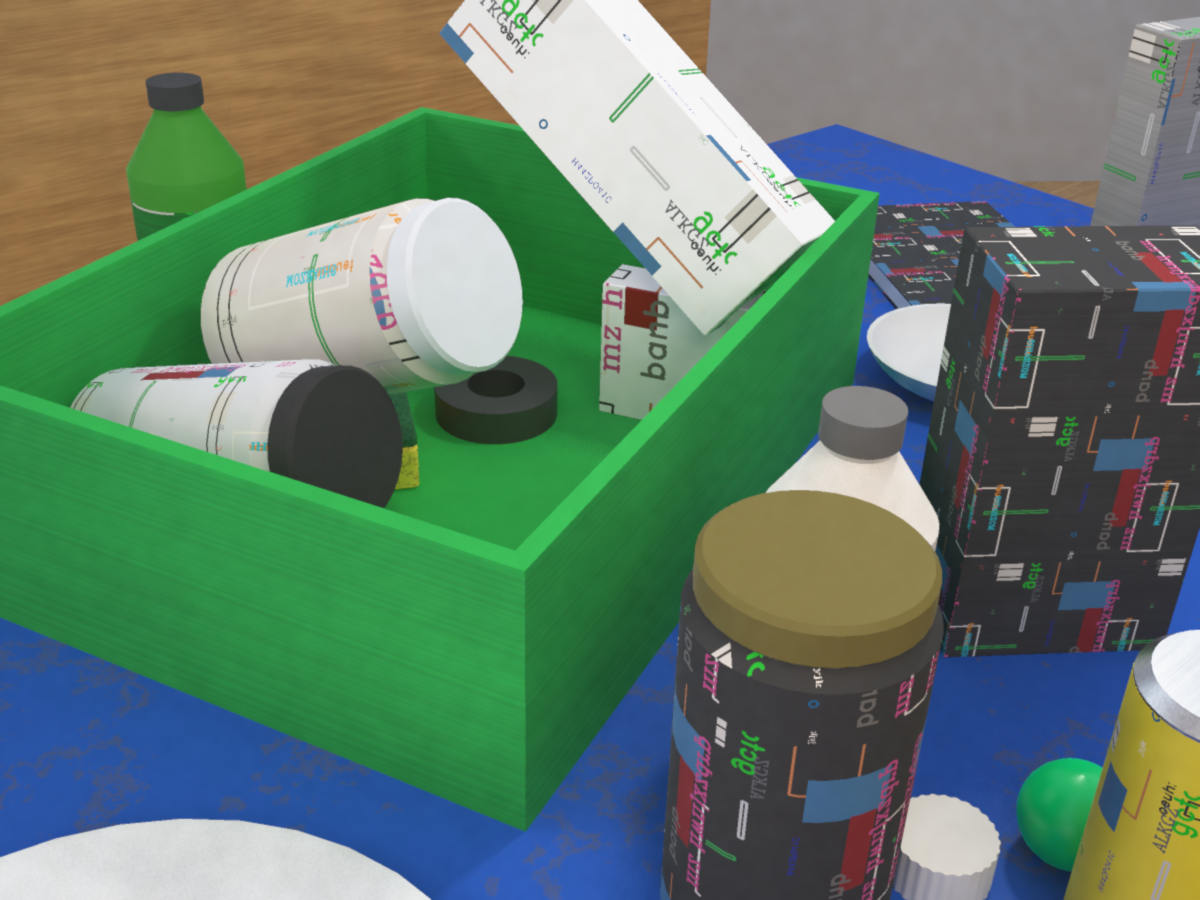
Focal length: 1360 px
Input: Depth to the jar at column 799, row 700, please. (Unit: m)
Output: 0.378
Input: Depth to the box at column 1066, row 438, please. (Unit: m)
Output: 0.542
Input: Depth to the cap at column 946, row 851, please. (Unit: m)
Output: 0.477
